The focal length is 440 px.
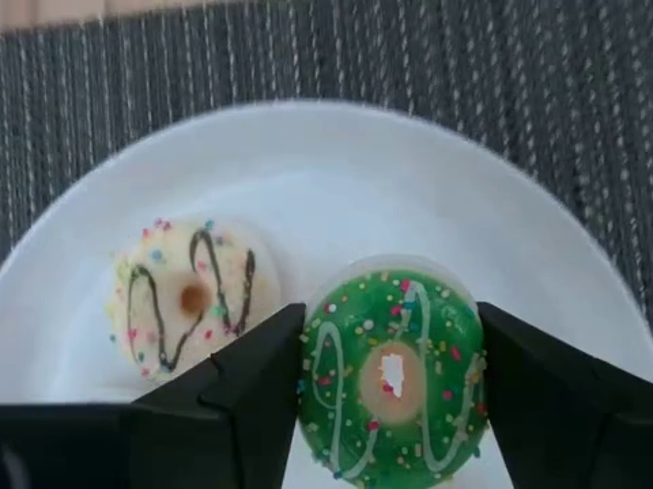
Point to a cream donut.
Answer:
[192, 294]

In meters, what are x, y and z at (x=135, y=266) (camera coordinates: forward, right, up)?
(0.125, -0.053, -0.006)

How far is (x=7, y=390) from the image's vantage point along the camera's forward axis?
0.13 meters

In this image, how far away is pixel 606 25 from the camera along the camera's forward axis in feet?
0.44

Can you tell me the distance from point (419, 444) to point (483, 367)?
2.0cm

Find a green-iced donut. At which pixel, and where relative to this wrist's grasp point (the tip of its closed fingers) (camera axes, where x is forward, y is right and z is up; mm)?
[392, 374], offset (-22, -3, -5)

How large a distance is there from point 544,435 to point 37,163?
16.9 cm

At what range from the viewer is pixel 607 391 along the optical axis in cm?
5.9

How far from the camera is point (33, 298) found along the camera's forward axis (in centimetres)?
13.2

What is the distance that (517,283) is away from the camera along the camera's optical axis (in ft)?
0.42

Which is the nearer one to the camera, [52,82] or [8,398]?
[8,398]

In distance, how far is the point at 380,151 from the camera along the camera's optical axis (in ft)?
0.41

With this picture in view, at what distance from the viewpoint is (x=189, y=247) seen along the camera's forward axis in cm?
12.3

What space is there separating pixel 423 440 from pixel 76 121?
148 millimetres

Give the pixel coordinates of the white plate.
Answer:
(484, 204)

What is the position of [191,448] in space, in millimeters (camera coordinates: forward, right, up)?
(49, -15, -23)

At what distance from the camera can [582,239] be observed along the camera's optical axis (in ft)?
0.36

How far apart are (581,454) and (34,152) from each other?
0.577ft

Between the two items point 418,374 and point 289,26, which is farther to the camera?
point 289,26
